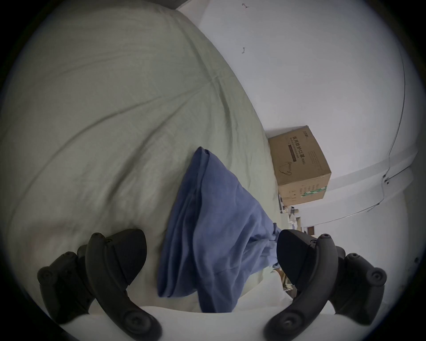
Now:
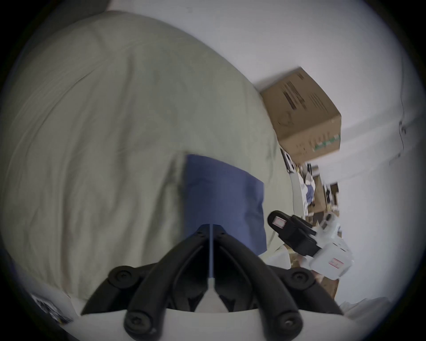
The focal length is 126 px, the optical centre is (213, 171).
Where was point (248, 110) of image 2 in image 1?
[265, 158]
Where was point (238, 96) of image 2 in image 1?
[261, 145]
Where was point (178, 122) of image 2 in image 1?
[247, 167]
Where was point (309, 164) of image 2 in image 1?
[292, 208]
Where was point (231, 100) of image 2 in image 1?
[260, 149]
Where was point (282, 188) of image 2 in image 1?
[277, 225]
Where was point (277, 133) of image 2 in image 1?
[277, 179]
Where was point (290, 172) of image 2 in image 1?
[281, 212]
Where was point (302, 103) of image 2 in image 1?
[302, 157]
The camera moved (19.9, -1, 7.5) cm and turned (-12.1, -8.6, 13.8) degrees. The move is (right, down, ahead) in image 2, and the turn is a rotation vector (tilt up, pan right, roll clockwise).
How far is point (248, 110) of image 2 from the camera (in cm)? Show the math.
In image 1: (265, 158)
Lens distortion: too large to triangulate
Depth: about 53.1 cm
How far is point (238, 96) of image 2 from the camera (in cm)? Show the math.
In image 1: (261, 145)
Lens distortion: too large to triangulate
Depth: about 51.6 cm
